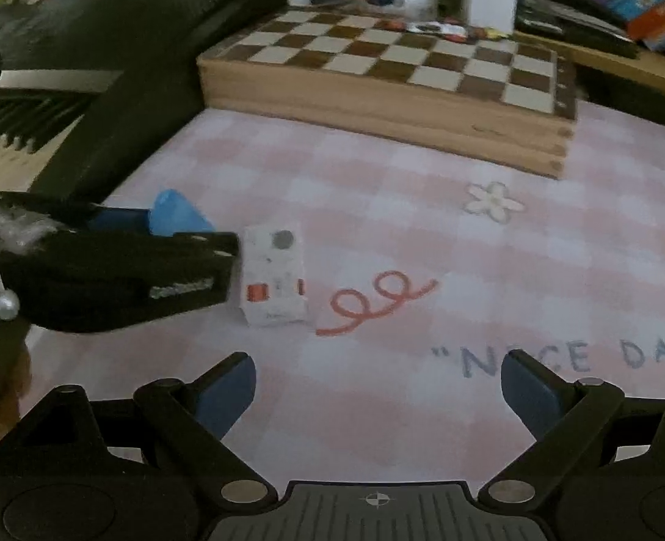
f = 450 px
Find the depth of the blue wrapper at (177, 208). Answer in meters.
Depth: 0.233 meters.

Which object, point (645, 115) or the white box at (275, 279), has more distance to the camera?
Point (645, 115) is farther.

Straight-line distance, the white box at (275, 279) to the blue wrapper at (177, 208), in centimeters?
approx 6.9 centimeters

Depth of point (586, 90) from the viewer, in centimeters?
Point (586, 90) sits about 37.0 centimeters away.

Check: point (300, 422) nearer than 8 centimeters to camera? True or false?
False

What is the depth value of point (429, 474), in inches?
About 6.4 inches from the camera.

